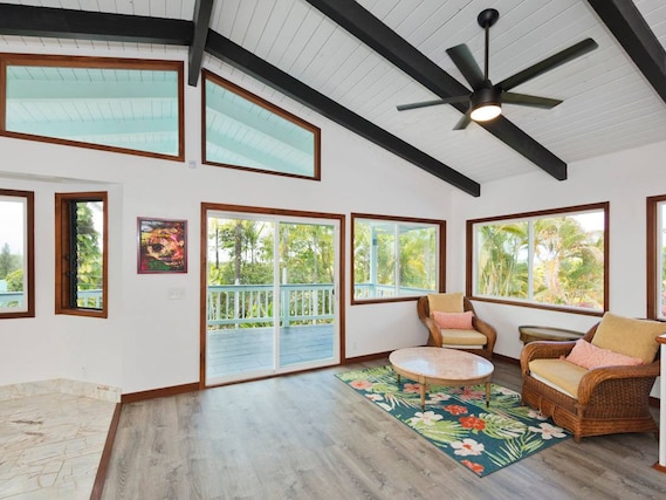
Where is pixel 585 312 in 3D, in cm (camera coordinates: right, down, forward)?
(303, 74, 409)

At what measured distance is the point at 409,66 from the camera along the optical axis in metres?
3.11

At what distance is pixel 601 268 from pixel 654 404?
1.47m

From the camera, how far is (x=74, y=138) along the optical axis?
135 inches

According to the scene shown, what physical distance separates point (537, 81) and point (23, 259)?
5.37 metres

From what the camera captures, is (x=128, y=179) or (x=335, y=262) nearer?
(x=128, y=179)

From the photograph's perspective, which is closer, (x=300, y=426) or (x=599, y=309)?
(x=300, y=426)

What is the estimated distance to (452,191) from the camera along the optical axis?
19.0ft

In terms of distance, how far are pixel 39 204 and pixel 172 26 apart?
7.58 ft

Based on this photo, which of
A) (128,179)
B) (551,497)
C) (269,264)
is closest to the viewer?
(551,497)

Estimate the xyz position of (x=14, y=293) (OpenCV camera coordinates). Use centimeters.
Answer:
(-333, 45, 372)

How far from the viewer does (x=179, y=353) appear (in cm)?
383

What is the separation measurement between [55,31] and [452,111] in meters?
3.82

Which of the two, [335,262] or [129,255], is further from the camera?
[335,262]

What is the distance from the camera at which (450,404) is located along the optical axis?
3474mm

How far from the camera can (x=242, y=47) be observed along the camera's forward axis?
3.80m

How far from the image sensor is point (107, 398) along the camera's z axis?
12.0 feet

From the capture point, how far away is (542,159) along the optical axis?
4.09 m

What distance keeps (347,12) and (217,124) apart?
207 cm

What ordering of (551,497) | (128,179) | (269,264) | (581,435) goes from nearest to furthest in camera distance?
(551,497)
(581,435)
(128,179)
(269,264)

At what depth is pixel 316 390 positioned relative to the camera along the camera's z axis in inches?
153

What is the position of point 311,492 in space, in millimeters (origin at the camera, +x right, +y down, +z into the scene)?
(-132, 1551, 2227)

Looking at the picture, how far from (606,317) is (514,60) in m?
2.63
